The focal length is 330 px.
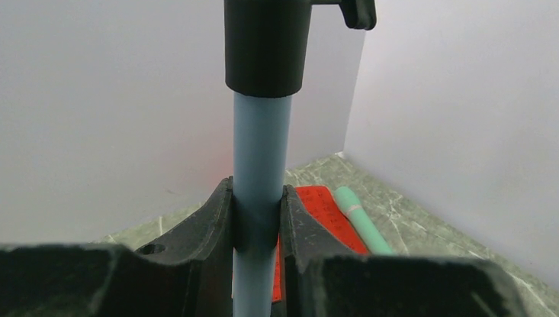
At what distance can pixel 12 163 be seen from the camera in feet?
1.45

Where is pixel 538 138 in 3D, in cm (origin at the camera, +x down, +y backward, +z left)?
(-3.3, -55.1, -43.4)

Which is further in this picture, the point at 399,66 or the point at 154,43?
the point at 399,66

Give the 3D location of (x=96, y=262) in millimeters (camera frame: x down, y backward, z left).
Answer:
(11, -34, 19)

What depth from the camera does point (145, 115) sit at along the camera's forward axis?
0.53 metres

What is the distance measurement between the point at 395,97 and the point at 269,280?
689 millimetres

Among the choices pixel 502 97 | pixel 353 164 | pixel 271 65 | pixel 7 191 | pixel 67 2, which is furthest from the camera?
pixel 353 164

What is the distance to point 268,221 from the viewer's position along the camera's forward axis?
0.12m

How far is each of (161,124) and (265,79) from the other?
19.65 inches

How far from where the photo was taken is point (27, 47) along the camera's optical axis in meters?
0.40

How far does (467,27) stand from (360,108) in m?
0.30

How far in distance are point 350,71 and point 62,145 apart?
0.61 metres

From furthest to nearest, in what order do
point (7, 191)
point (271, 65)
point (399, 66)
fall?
point (399, 66)
point (7, 191)
point (271, 65)

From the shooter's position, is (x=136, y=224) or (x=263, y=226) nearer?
(x=263, y=226)

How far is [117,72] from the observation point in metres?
0.47

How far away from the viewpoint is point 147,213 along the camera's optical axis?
2.016ft

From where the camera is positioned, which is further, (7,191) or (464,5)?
(464,5)

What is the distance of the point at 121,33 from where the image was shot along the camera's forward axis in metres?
0.45

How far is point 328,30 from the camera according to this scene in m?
0.68

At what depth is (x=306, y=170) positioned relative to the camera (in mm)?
810

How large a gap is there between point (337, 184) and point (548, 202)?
385 millimetres

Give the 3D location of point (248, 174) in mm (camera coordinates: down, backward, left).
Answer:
(5, -113, 11)

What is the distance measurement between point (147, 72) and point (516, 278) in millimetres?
705
